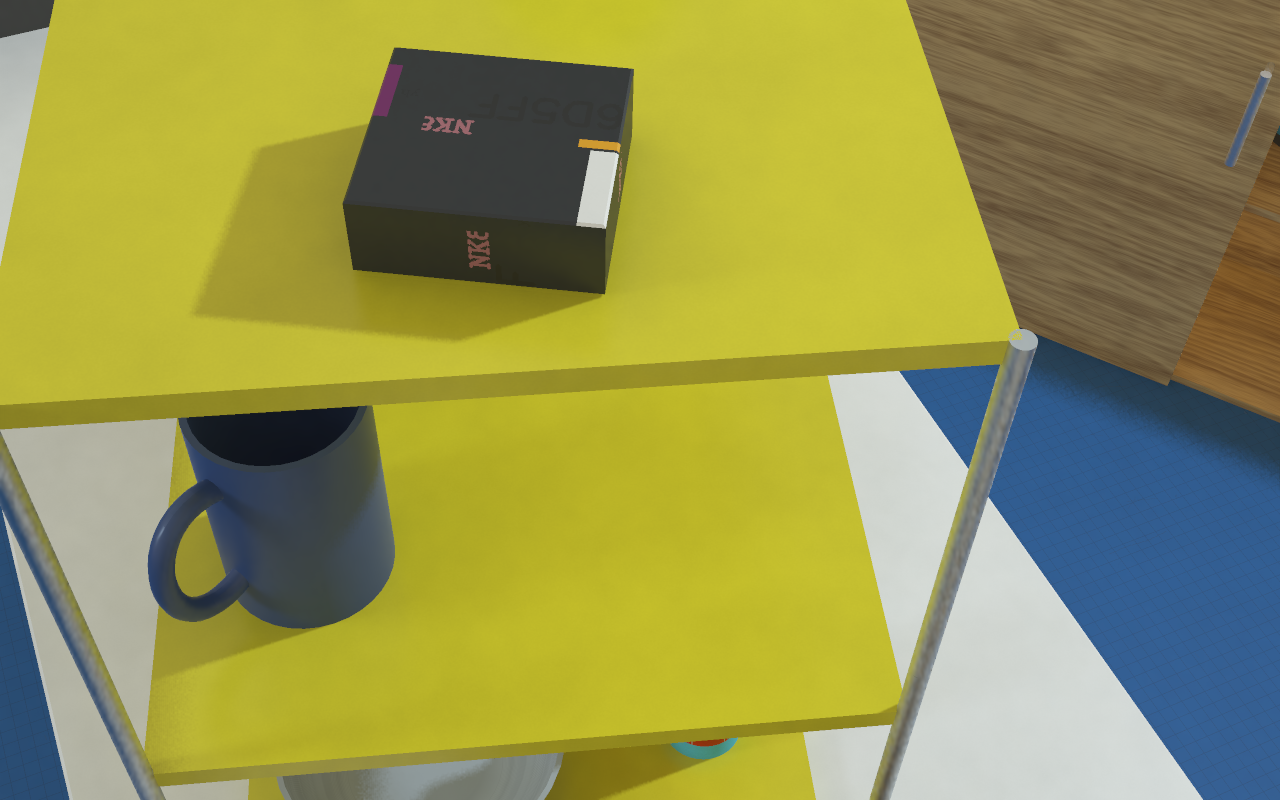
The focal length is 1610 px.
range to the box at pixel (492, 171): 477 millimeters
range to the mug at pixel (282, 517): 608 millimeters
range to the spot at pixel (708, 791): 870 millimeters
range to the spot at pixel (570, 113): 494 millimeters
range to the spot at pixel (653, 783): 873 millimeters
